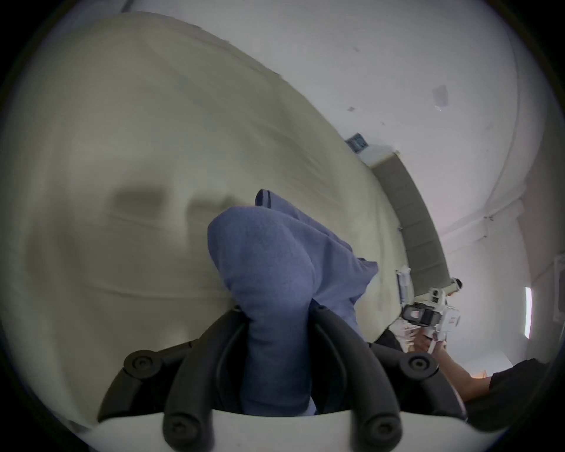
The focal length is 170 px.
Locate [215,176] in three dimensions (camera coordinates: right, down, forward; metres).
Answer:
(-0.072, -0.054, 0.164)

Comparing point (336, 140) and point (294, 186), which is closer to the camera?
point (294, 186)

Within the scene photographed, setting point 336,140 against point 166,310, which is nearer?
point 166,310

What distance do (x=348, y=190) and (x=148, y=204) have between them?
52.3 centimetres

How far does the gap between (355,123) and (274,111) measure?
1.038 metres

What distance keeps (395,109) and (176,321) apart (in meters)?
1.592

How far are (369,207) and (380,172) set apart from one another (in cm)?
85.2

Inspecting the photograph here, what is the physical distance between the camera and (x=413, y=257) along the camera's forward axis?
913mm

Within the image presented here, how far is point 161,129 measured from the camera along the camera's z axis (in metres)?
0.130

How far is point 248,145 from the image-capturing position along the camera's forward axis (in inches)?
8.81

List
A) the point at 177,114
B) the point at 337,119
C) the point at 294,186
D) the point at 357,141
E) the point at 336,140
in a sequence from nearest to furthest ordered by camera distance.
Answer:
1. the point at 177,114
2. the point at 294,186
3. the point at 336,140
4. the point at 337,119
5. the point at 357,141

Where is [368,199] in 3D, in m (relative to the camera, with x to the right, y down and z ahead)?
(0.390, -0.126, 0.692)

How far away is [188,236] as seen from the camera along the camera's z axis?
123 mm

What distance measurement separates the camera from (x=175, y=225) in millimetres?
118

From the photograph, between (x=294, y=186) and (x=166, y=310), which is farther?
(x=294, y=186)

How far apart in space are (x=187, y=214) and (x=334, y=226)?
0.262m

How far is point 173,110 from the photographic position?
0.146 metres

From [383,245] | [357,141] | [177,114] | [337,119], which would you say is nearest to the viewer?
[177,114]

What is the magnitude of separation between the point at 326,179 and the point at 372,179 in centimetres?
97.1

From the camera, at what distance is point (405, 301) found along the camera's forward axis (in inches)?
27.02

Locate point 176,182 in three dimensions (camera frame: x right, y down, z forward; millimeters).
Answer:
(-97, -41, 129)

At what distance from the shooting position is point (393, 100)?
2.718 ft

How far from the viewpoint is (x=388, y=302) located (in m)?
0.456
